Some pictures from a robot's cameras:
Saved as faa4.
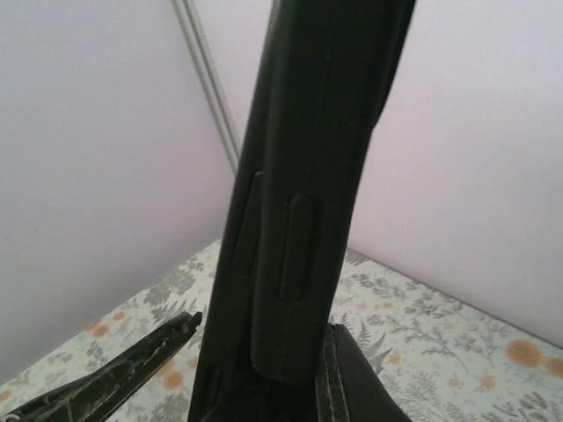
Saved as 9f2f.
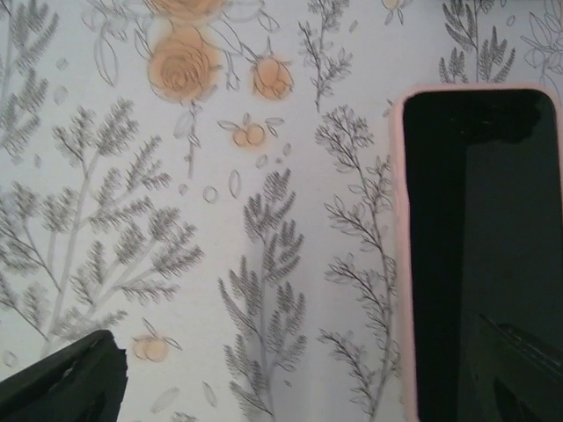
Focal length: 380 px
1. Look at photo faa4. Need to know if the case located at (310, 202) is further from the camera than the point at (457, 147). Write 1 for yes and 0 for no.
0
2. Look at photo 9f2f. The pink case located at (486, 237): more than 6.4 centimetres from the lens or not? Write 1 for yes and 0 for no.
1
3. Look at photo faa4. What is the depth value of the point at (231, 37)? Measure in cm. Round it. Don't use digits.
sixty-seven centimetres
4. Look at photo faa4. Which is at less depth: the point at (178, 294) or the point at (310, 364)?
the point at (310, 364)
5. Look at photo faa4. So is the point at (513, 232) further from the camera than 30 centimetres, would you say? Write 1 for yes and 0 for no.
1
